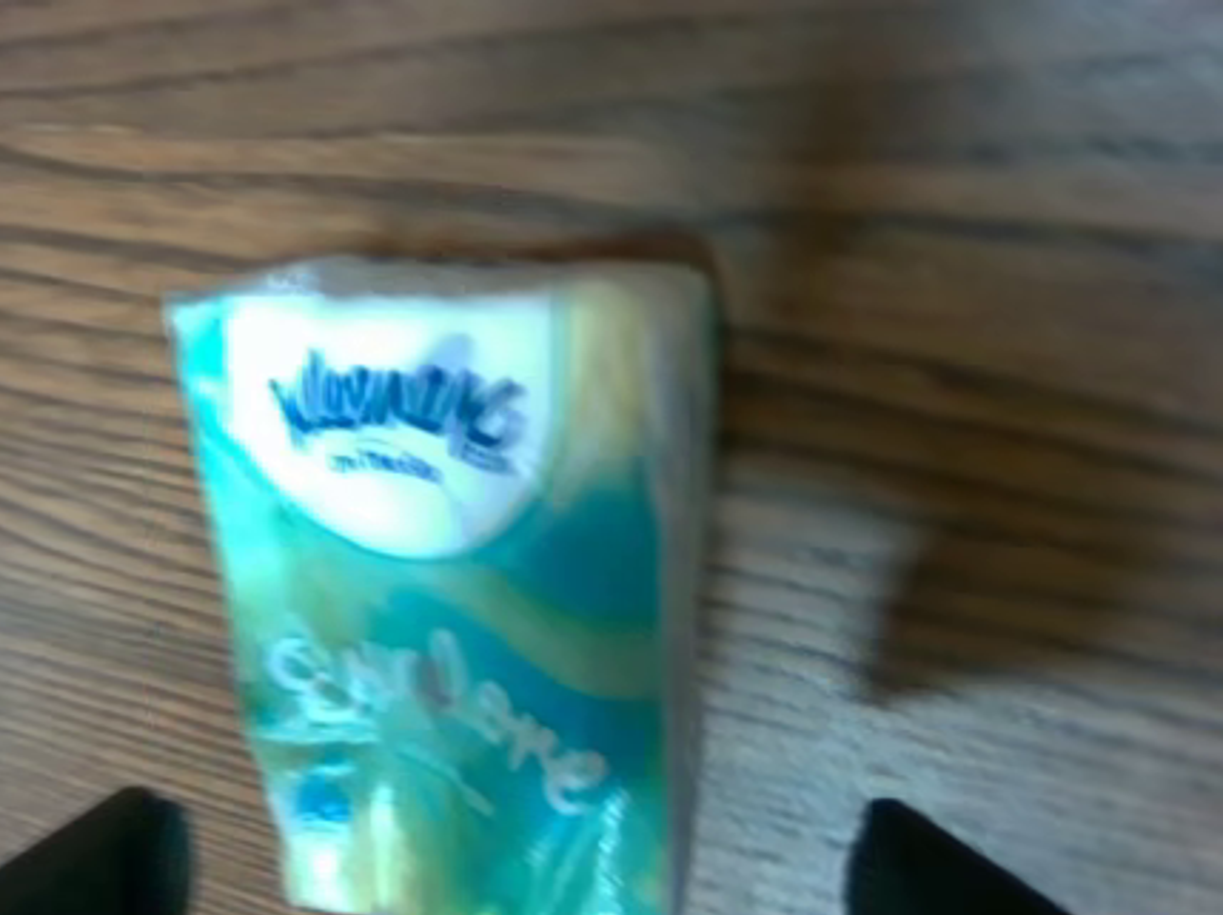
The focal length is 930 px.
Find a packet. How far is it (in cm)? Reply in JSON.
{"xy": [454, 411], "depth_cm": 8.0}
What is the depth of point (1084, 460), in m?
0.091
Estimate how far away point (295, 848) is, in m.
0.111
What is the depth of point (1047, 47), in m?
0.080
